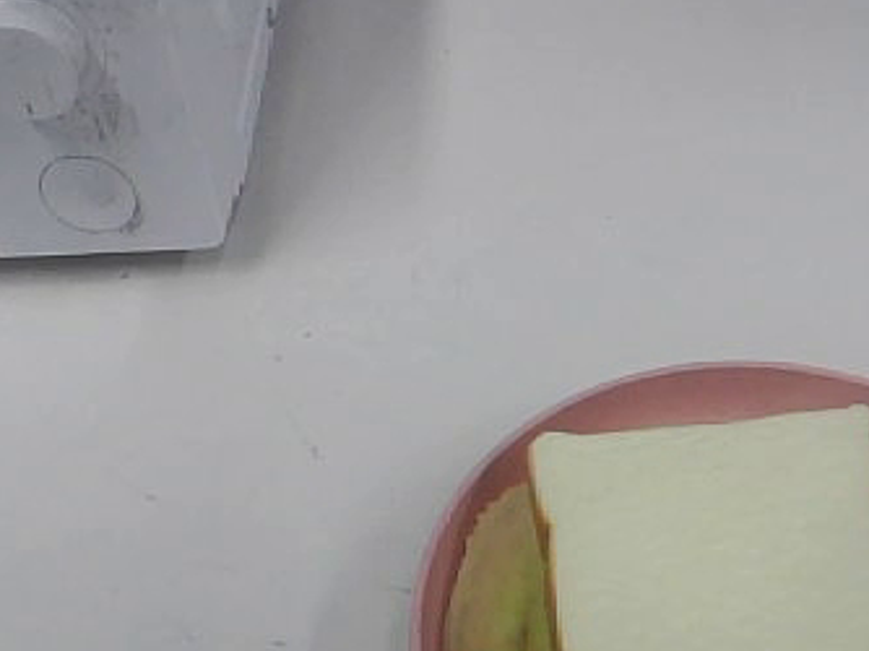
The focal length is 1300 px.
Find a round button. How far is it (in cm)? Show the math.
Pixel: (89, 196)
Edges: (42, 193), (136, 193)
Span in the image = 136 − 42 = 94 px
Real span ≈ 3.5 cm
Distance from the camera = focal length × real span ÷ span in the image = 1300 × 3.5 ÷ 94 = 48.4 cm
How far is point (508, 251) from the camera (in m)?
0.541
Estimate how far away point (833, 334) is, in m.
0.504
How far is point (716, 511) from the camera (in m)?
0.381
